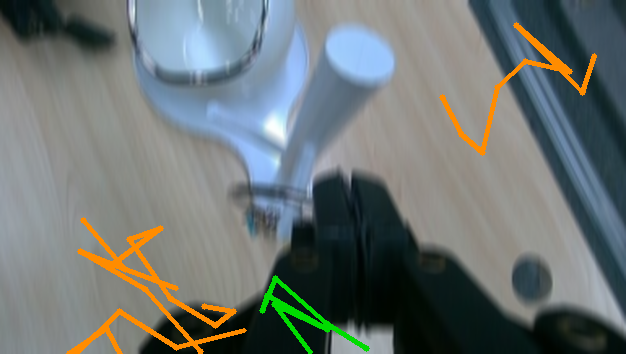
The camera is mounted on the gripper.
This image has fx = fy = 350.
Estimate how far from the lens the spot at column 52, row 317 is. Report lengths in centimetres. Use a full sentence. By my estimate, the spot at column 52, row 317 is 29.3 cm from the camera.
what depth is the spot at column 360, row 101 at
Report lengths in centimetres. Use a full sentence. The spot at column 360, row 101 appears at a camera distance of 10.7 cm.
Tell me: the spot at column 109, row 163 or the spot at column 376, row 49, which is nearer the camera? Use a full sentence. Measured from the camera, the closer of the spot at column 109, row 163 and the spot at column 376, row 49 is the spot at column 376, row 49.
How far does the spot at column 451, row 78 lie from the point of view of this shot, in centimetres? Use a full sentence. Relative to the camera, the spot at column 451, row 78 sits at a depth of 40.5 cm.
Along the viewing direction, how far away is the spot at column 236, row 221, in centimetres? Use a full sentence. From the viewpoint of this photo, the spot at column 236, row 221 is 33.3 cm away.
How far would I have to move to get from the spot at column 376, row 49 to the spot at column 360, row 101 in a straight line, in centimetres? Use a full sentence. A straight line from the spot at column 376, row 49 to the spot at column 360, row 101 would be 1.6 cm long.
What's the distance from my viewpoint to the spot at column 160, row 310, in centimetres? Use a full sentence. Relative to the camera, the spot at column 160, row 310 sits at a depth of 30.8 cm.
